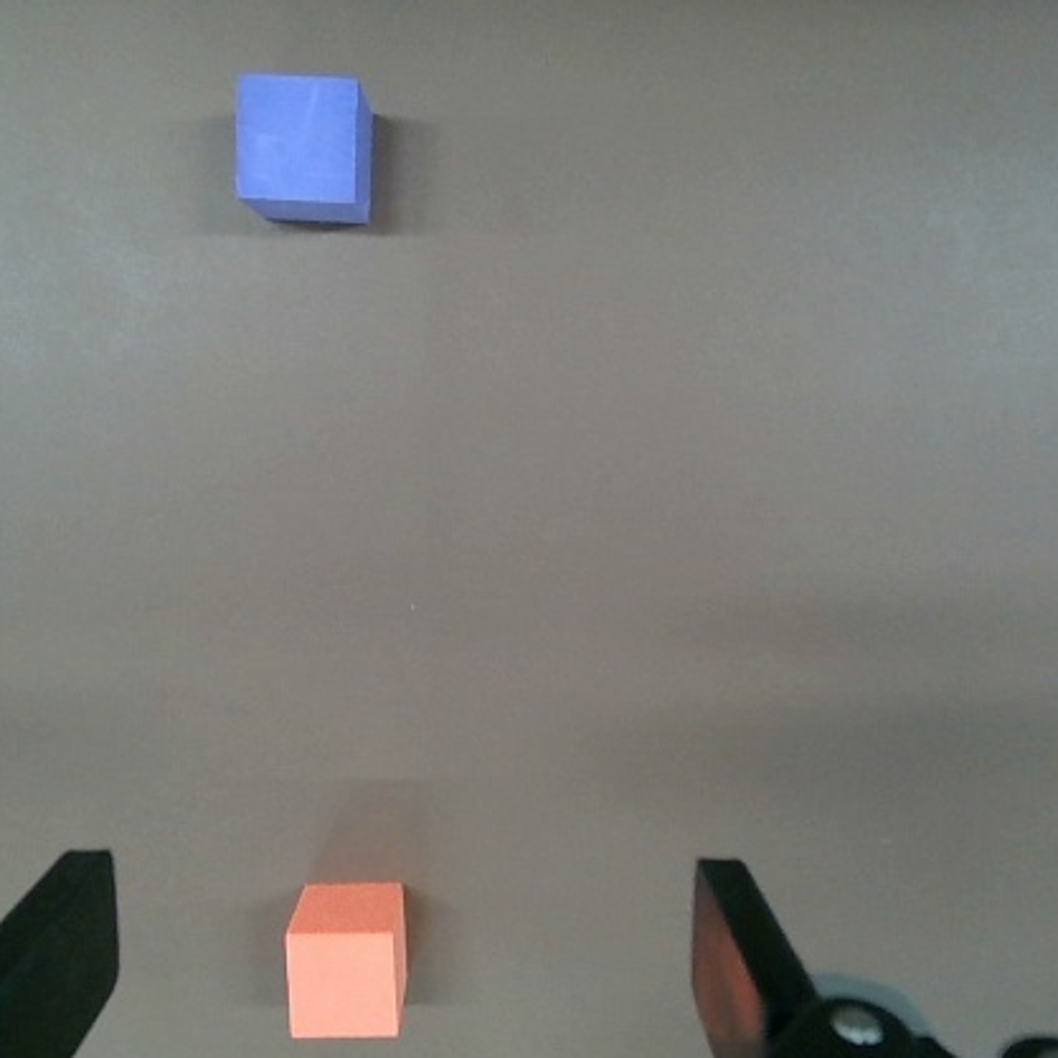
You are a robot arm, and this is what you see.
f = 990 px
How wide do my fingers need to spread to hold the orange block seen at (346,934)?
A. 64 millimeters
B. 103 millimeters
A
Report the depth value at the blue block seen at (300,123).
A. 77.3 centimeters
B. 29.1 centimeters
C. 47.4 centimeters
C
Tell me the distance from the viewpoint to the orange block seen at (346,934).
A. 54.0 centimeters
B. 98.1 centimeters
A
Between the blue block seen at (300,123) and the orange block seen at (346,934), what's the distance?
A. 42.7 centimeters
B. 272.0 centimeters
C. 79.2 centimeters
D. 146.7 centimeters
A
